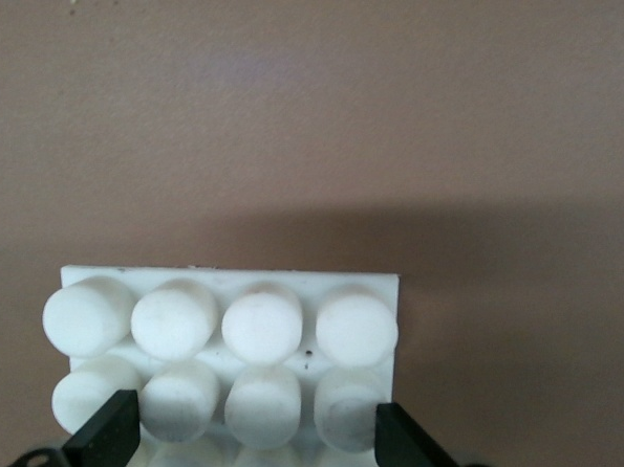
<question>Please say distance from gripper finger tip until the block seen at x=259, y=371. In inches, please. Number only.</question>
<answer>1.4</answer>
